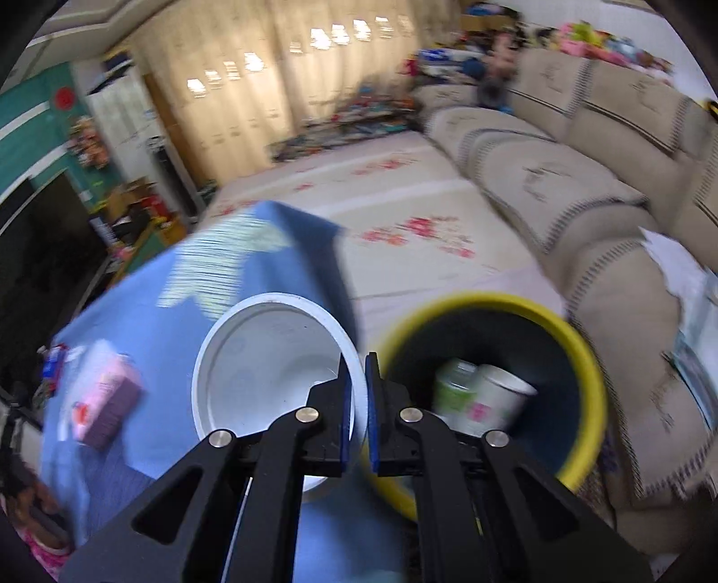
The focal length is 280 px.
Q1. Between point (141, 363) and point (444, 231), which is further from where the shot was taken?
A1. point (444, 231)

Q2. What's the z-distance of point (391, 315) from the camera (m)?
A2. 0.856 m

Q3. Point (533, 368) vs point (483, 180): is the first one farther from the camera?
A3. no

